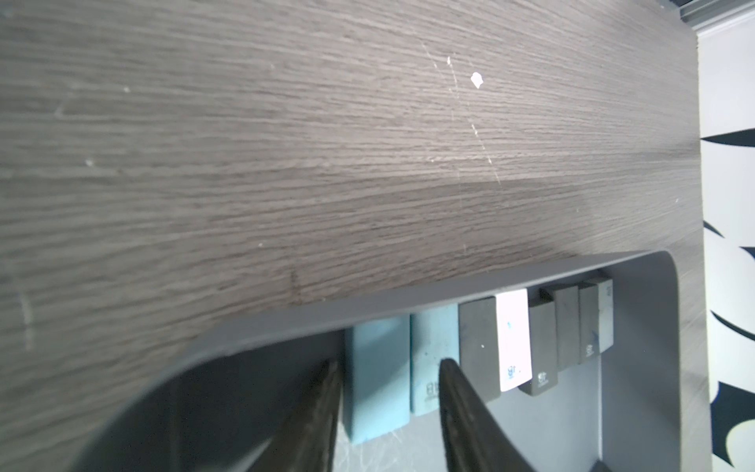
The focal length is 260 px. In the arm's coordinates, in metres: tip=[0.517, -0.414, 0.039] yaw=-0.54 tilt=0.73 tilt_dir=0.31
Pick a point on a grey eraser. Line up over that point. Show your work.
Grey eraser: pixel (478, 325)
Going straight down, the gripper lands at: (384, 376)
Offset right in the picture ≈ 0.042 m
Offset up in the picture ≈ 0.012 m
Picture right, in the arm's axes = (cos(yaw), sin(yaw)) = (cos(-0.54), sin(-0.54)) = (0.858, -0.514)
Picture up, in the arm's axes = (-sin(yaw), cos(yaw)) = (0.514, 0.858)
Move = offset right · picture right + offset up · picture up = 0.042 · (0.858, -0.514) + 0.012 · (0.514, 0.858) = (0.042, -0.011) m
Goal = tip + move = (0.517, -0.414) + (0.042, -0.011) = (0.559, -0.425) m
Distance to move = √(0.042² + (-0.011)²) = 0.043 m
Lined up to begin with (within 0.02 m)? 0.043 ≥ 0.02, so no
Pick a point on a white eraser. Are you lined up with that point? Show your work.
White eraser: pixel (512, 310)
Going straight down, the gripper lands at: (384, 376)
Offset right in the picture ≈ 0.067 m
Offset up in the picture ≈ 0.015 m
Picture right, in the arm's axes = (cos(yaw), sin(yaw)) = (cos(-0.54), sin(-0.54)) = (0.858, -0.514)
Picture up, in the arm's axes = (-sin(yaw), cos(yaw)) = (0.514, 0.858)
Move = offset right · picture right + offset up · picture up = 0.067 · (0.858, -0.514) + 0.015 · (0.514, 0.858) = (0.065, -0.022) m
Goal = tip + move = (0.517, -0.414) + (0.065, -0.022) = (0.582, -0.436) m
Distance to move = √(0.065² + (-0.022)²) = 0.069 m
Lined up (within 0.02 m)? 0.069 ≥ 0.02, so no
